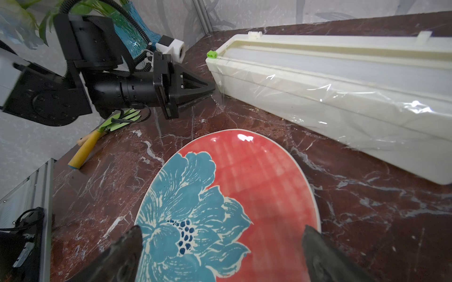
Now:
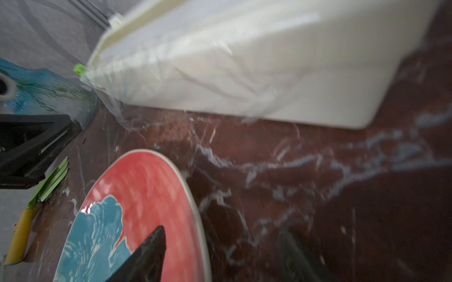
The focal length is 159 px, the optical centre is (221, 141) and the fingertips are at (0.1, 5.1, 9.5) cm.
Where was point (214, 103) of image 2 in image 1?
[330, 127]
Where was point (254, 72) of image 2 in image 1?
[398, 125]
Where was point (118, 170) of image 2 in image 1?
[219, 138]
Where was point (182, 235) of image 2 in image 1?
[284, 199]
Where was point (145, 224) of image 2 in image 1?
[240, 183]
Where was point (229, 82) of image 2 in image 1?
[371, 122]
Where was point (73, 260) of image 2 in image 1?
[163, 184]
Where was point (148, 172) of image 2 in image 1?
[253, 149]
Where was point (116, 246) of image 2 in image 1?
[208, 188]
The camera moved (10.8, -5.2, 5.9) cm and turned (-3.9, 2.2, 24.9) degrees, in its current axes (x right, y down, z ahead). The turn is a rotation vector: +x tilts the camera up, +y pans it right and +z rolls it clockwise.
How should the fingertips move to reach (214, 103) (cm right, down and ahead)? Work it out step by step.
In image 1: (330, 127)
Lens distortion: small
With the camera's turn undone = (330, 127) rotated by (3.9, -2.2, -24.9) degrees = (305, 74)
Parallax in x = 305 - 214 = 91 px
Pixels from centre = 305 - 221 = 84 px
Depth = (focal length * move right - pixels from centre * move ahead) / parallax = (159 * 10.8 - 84 * 5.9) / 91 = (1717.2 - 495.6) / 91 = 1221.6 / 91 = 13.4 cm
Right of the camera ≈ -0.5 cm
Down from the camera ≈ -3.0 cm
From the fingertips = (right, down, depth) - fingertips = (-0.5, -3.0, 13.4) - (0.1, 5.1, 9.5) = (-0.6, -8.1, 3.9) cm
Is that point where the fingertips would close? no
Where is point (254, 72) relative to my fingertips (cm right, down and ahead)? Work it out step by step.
In image 1: (398, 125)
Lens distortion: small
With the camera's turn undone = (398, 125) rotated by (3.9, -2.2, -24.9) degrees = (364, 44)
Parallax in x = 364 - 254 = 110 px
Pixels from centre = 364 - 221 = 143 px
Depth = (focal length * move right - pixels from centre * move ahead) / parallax = (159 * 10.8 - 143 * 5.9) / 110 = (1717.2 - 843.7) / 110 = 873.5 / 110 = 7.9 cm
Right of the camera ≈ 1.7 cm
Down from the camera ≈ -3.2 cm
From the fingertips = (right, down, depth) - fingertips = (1.7, -3.2, 7.9) - (0.1, 5.1, 9.5) = (1.6, -8.3, -1.6) cm
Is that point where the fingertips would close? no
